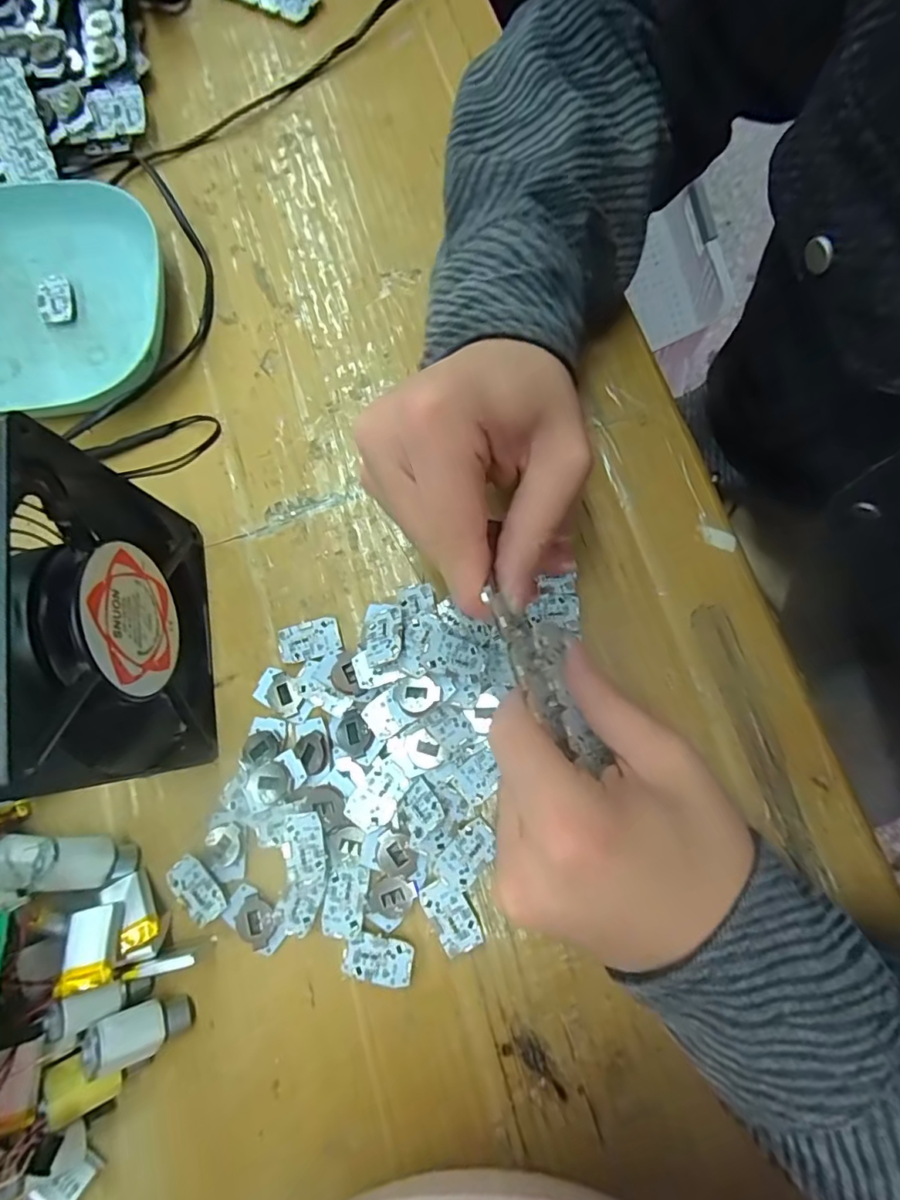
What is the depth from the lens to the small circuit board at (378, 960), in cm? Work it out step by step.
Edges: (343, 953), (412, 967)
Physical size across the line of sight ≈ 3.0 cm
Apparent size = √((412 − 343)² + (967 − 953)²) = 70 px
Focal length ≈ 550 px
Distance = focal length × physical size ÷ apparent size = 550 × 3.0 ÷ 70 = 23.6 cm
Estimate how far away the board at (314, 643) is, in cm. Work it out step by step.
Edges: (278, 649), (340, 633)
Physical size across the line of sight ≈ 3.1 cm
Apparent size = √((340 − 278)² + (649 − 633)²) = 64 px
Distance = focal length × physical size ÷ apparent size = 550 × 3.1 ÷ 64 = 26.6 cm
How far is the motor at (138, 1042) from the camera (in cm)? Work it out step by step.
Edges: (81, 1058), (195, 1011)
Physical size across the line of sight ≈ 5.0 cm
Apparent size = √((195 − 81)² + (1058 − 1011)²) = 123 px
Distance = focal length × physical size ÷ apparent size = 550 × 5.0 ÷ 123 = 22.4 cm
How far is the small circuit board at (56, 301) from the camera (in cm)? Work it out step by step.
Edges: (56, 275), (56, 326)
Physical size across the line of sight ≈ 2.9 cm
Apparent size = 326 − 275 = 51 px
Distance = focal length × physical size ÷ apparent size = 550 × 2.9 ÷ 51 = 31.3 cm
